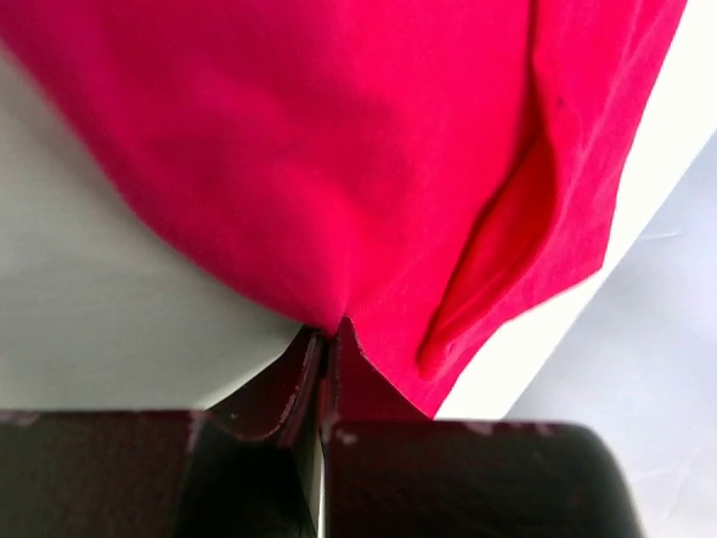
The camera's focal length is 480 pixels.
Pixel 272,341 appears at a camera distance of 5.4 in.
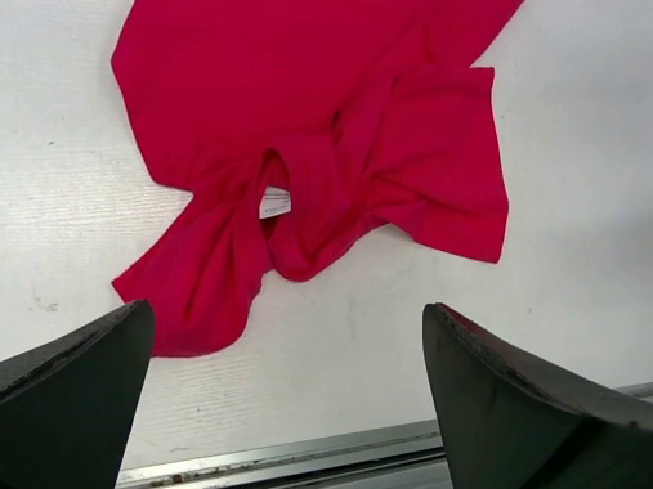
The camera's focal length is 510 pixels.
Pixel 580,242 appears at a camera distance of 21.1 in.
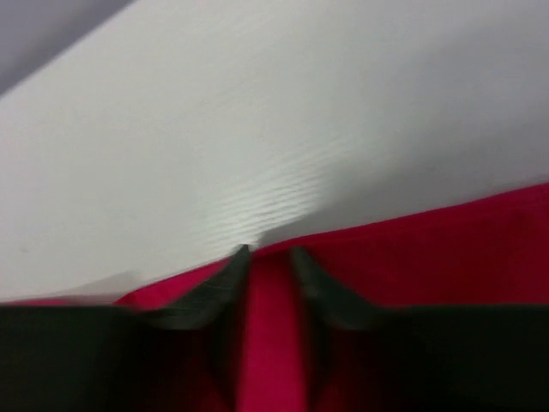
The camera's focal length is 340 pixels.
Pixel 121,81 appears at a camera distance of 6.7 in.
